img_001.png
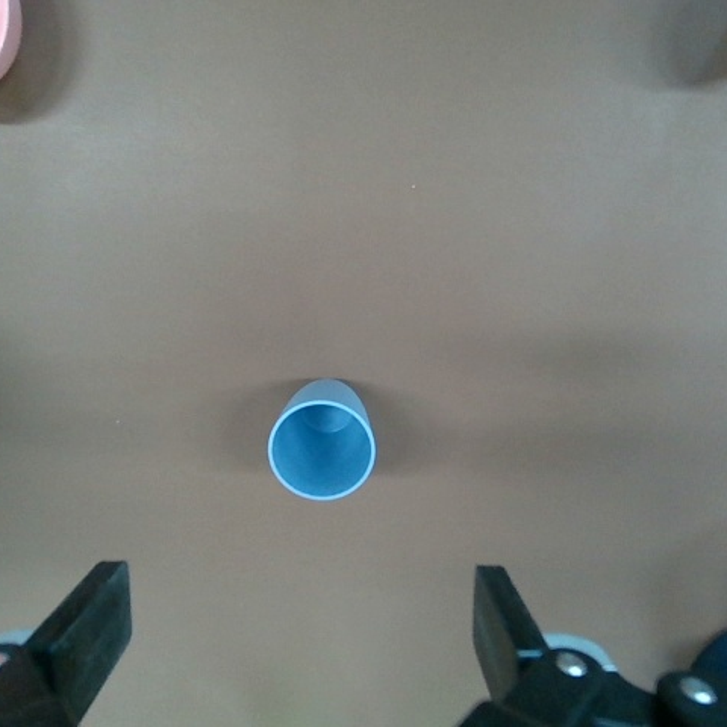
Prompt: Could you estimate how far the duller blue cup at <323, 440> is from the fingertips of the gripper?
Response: 35.7 centimetres

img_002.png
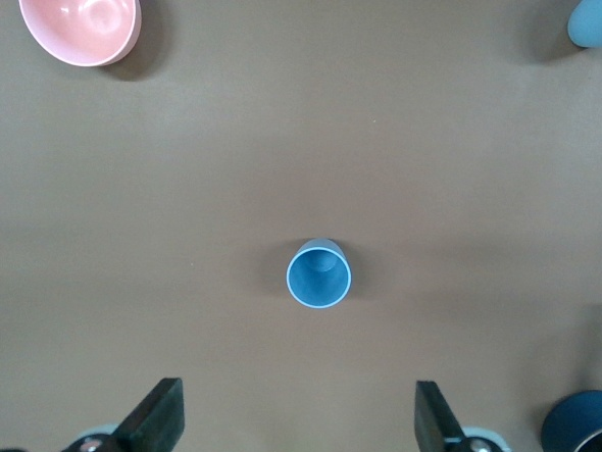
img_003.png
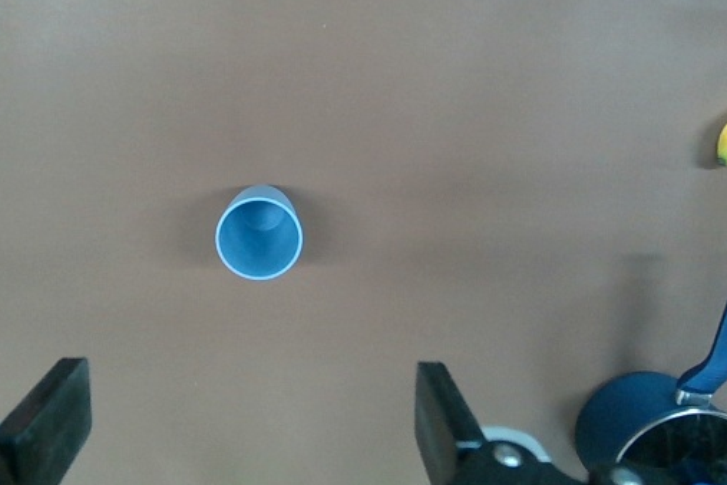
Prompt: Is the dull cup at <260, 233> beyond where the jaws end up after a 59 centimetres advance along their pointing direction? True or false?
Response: false

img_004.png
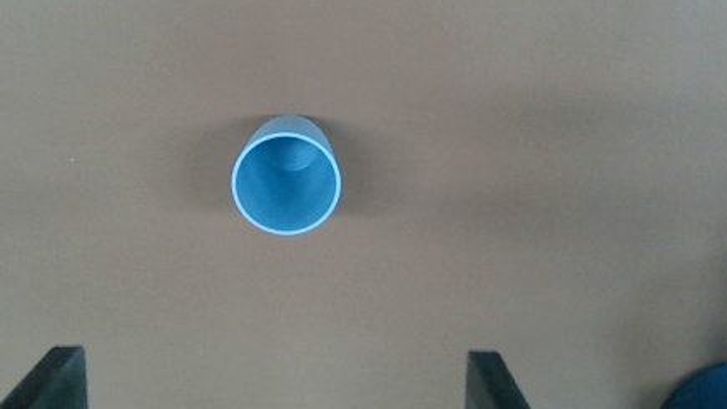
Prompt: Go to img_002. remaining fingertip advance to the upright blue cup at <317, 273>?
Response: 41.3 centimetres

